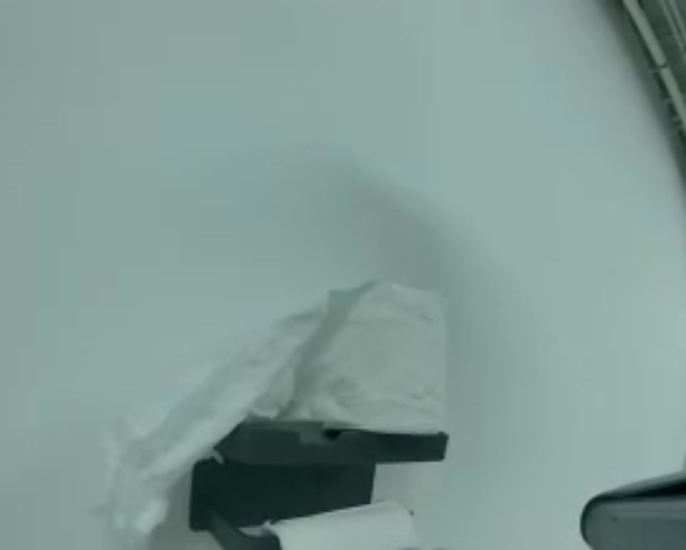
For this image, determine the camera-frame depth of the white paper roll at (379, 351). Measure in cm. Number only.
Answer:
24.3
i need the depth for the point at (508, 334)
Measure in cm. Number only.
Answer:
49.2
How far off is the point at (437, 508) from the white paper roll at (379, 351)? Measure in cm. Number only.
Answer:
27.5
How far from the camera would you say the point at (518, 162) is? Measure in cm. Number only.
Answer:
55.7
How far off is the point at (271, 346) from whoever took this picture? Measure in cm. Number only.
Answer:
21.0
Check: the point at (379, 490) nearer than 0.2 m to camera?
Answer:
no
